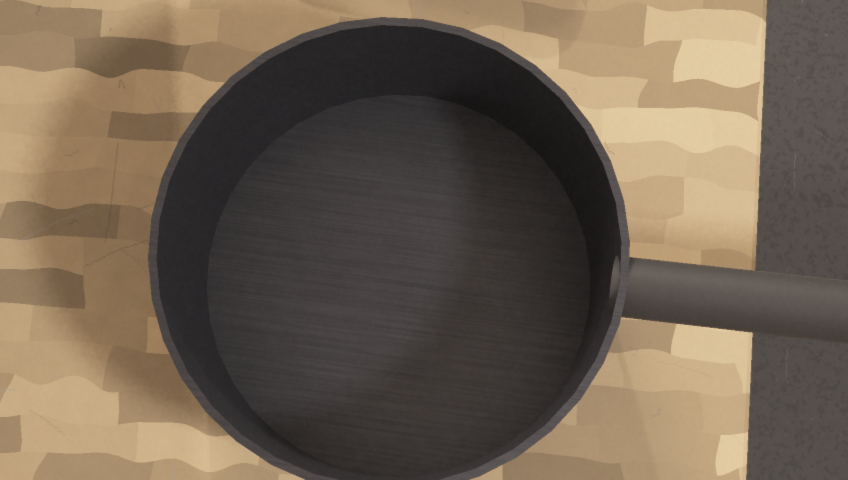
How much distance separates the camera from the spot at 545,83, in millimeters?
523mm
How much distance separates the camera from the pot near 414,257, in millimeters?
606mm
How much distance separates the camera from the spot at 351,29, in millimeters?
528mm
How much distance separates the camera from the spot at 574,334, in millimeters?
600mm
